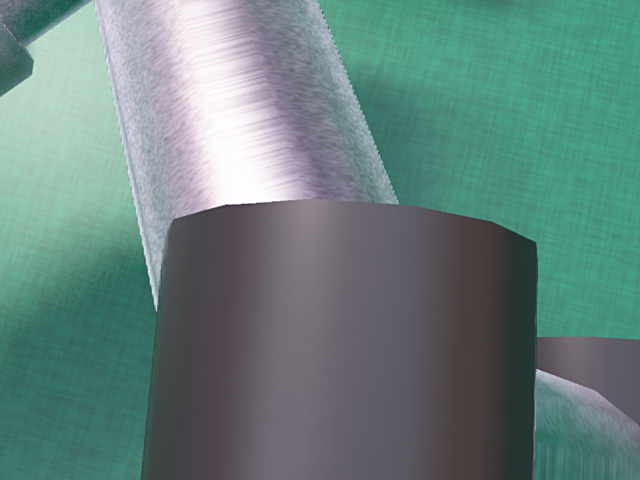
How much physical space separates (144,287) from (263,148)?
261 millimetres

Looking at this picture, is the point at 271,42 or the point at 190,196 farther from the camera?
the point at 271,42

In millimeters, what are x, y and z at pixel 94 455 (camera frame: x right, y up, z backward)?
(-92, -88, -455)

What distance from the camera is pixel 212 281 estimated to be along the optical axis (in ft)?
0.619

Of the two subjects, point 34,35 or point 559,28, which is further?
point 559,28

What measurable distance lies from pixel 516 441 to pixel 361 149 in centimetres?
7.3

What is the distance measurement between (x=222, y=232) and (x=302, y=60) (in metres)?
0.066

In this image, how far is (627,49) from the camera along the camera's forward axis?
1.635ft

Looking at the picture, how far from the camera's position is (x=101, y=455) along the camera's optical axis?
1.494 ft

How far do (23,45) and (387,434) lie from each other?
0.699ft

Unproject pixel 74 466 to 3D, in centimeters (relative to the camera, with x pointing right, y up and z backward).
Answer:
(-10.0, -9.2, -45.4)

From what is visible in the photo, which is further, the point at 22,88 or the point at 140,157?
the point at 22,88

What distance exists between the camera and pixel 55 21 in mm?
339

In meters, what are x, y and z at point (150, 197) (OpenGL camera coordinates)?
(-0.035, 0.009, -0.233)

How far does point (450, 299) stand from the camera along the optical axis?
0.184 meters

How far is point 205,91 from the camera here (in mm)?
233

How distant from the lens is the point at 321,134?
0.227 metres

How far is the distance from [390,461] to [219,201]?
0.219 feet

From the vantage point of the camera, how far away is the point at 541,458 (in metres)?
0.222

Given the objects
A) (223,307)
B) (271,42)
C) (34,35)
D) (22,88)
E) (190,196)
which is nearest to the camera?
(223,307)

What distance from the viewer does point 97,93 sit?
492mm

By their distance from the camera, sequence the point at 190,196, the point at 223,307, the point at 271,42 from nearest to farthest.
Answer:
the point at 223,307, the point at 190,196, the point at 271,42

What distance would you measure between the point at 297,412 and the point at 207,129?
0.074 meters
